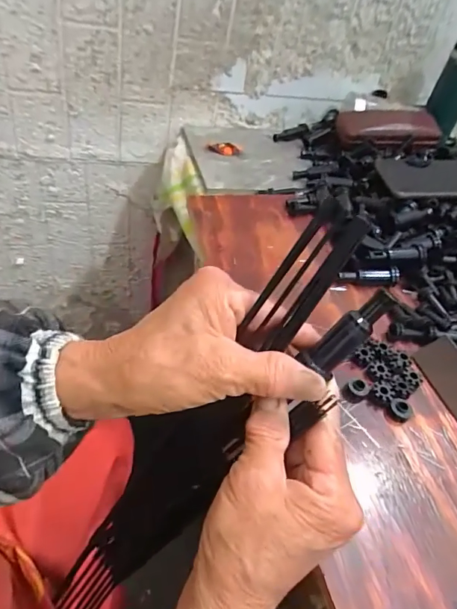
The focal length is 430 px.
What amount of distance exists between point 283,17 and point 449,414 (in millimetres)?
596

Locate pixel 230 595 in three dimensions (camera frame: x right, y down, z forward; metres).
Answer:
(0.001, 0.136, 0.200)

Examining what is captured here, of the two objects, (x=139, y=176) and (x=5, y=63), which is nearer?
(x=5, y=63)

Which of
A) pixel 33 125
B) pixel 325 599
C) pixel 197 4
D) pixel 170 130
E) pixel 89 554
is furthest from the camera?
pixel 170 130

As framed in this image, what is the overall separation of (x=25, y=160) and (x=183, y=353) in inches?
25.04

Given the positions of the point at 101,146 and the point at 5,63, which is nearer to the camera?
the point at 5,63

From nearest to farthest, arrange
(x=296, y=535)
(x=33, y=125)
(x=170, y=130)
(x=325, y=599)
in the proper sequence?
(x=296, y=535) < (x=325, y=599) < (x=33, y=125) < (x=170, y=130)

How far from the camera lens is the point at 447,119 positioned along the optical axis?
0.741m

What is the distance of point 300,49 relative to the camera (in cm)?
68.2

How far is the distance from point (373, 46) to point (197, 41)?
29.0 centimetres

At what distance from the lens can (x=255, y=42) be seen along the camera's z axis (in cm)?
65.1

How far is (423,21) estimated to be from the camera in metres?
0.687

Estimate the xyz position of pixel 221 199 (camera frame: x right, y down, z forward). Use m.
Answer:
(-0.009, -0.136, 0.556)

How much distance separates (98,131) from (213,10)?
0.254 metres

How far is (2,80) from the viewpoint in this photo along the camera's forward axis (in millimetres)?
617

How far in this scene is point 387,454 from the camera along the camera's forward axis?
339mm

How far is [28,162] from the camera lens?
70.9cm

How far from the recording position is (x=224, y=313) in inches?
8.89

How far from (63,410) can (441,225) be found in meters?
0.505

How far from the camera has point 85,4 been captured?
0.579 metres

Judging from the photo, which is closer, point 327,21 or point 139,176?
point 327,21

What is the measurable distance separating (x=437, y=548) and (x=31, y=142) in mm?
742

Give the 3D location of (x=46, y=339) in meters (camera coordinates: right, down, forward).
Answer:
(-0.098, 0.019, 0.232)
